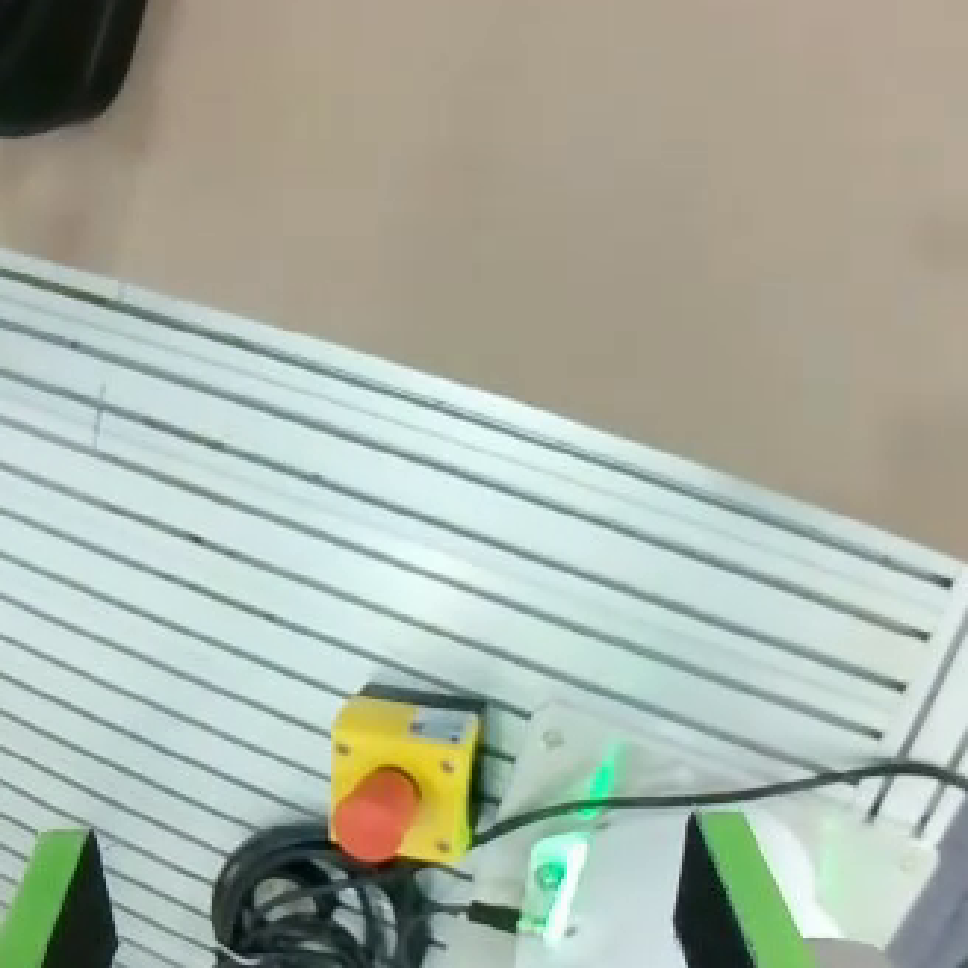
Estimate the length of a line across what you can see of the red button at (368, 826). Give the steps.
Real span: about 4.9 cm
Edge pixels: (354, 856), (396, 772)
Apparent span = sqrt((396 - 354)^2 + (856 - 772)^2) = 94 px
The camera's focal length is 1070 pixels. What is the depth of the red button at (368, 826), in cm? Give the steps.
Depth = focal length * real span / apparent span = 1070 * 4.9 / 94 = 55.8 cm
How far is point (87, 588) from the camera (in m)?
0.659
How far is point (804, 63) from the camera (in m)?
0.318
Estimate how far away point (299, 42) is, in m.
0.373
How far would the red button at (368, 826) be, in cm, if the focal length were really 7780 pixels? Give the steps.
Depth = focal length * real span / apparent span = 7780 * 4.9 / 94 = 405.6 cm
